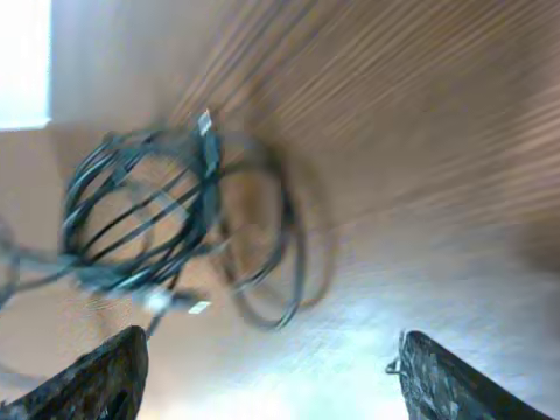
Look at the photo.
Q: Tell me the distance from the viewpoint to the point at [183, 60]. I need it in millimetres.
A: 235 mm
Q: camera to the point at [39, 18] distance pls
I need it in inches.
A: 24.7 in
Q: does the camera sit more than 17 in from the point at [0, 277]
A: Yep
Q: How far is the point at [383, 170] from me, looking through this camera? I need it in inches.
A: 5.0 in
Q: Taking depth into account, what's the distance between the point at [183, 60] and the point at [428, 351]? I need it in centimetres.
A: 21.8 cm
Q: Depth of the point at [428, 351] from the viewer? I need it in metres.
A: 0.080 m
